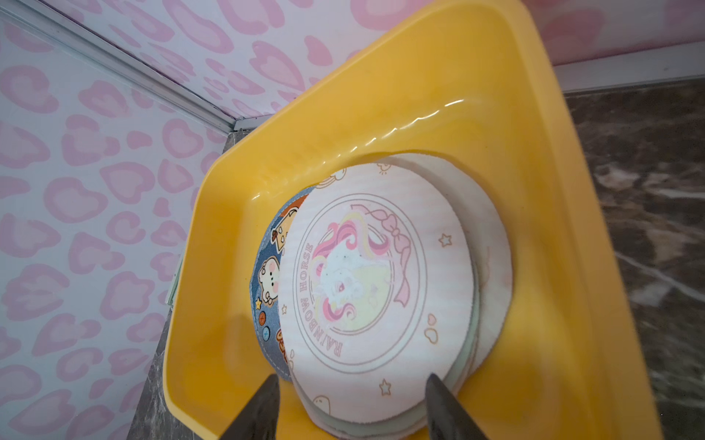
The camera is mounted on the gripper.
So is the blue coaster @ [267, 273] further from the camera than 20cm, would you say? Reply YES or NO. YES
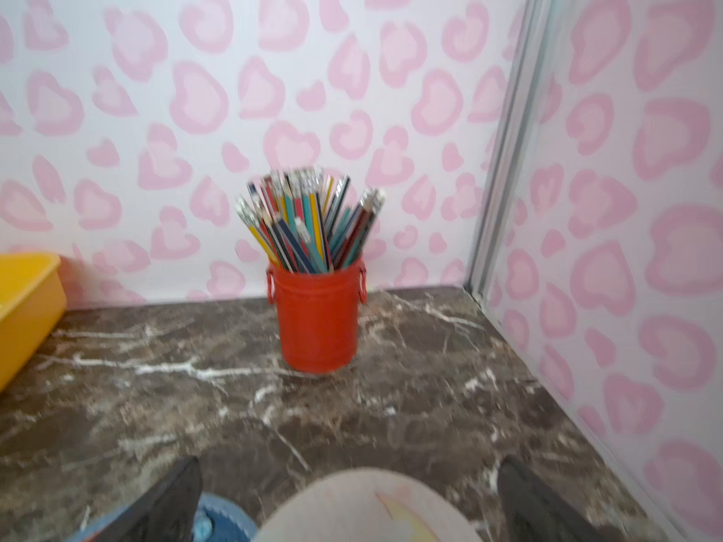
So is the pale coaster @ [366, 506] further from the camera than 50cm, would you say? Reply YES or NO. NO
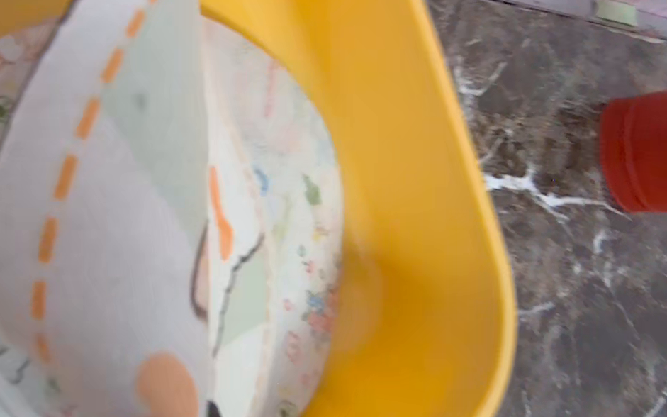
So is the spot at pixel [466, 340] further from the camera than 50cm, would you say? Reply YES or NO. NO
